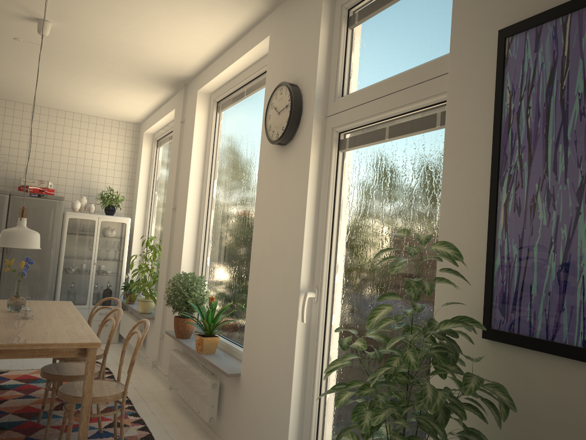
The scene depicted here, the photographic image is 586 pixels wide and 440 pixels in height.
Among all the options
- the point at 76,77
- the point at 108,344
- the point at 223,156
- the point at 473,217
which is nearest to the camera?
the point at 473,217

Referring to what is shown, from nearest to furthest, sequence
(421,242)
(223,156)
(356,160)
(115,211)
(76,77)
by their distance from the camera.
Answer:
(421,242) < (356,160) < (223,156) < (76,77) < (115,211)

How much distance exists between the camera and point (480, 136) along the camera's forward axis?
171 centimetres

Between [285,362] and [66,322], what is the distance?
1504 mm

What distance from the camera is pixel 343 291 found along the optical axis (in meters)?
2.53

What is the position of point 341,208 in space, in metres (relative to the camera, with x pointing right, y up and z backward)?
(0.25, 0.04, -2.62)

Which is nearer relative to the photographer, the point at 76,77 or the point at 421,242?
the point at 421,242

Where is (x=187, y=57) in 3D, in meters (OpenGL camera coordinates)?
(-0.90, 1.35, -4.31)

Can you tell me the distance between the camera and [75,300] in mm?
6156

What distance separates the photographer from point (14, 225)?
5805 millimetres

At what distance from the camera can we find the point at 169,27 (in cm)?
374

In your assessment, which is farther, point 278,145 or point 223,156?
point 223,156

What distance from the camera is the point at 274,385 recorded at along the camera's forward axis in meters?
2.81

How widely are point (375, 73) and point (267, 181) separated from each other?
1.01m

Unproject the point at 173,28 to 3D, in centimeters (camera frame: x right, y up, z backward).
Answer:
(-89, 139, -376)

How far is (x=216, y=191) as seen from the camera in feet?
14.9

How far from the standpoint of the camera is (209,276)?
4445 millimetres

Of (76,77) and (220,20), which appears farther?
(76,77)

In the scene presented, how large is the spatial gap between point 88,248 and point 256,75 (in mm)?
3521

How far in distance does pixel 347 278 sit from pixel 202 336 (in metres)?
1.63

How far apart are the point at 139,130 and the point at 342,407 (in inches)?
219

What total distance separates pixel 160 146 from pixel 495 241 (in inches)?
222

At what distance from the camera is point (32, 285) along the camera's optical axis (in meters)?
5.87
